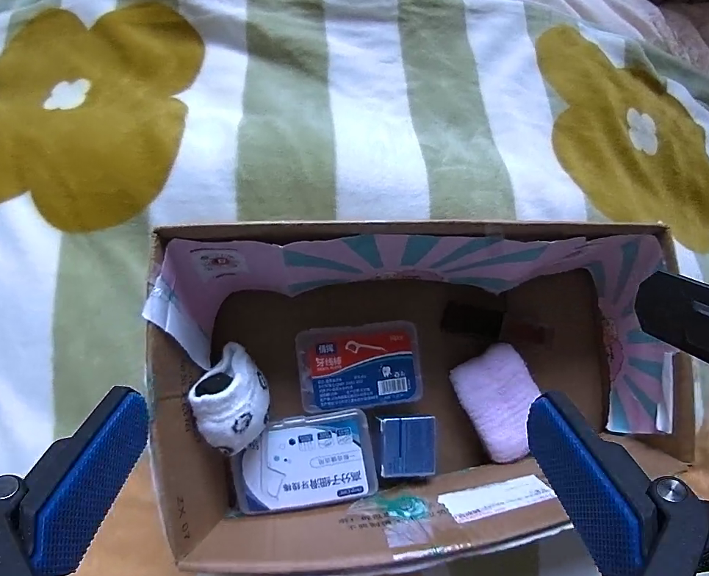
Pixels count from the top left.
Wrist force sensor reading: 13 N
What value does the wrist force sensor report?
The wrist force sensor reports 13 N.
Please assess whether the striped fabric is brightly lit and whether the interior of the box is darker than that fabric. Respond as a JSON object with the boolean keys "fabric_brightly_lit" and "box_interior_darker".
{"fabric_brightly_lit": true, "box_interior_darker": true}
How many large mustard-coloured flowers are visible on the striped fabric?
Two large mustard-coloured flowers are visible on the striped fabric.
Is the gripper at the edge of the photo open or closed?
The gripper is open.
What's the difference between how far point (x=507, y=351) is and how far the cardboard box at pixel (x=361, y=549) is from the camera? [centimetres] Answer in JSON.
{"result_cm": 9.3}
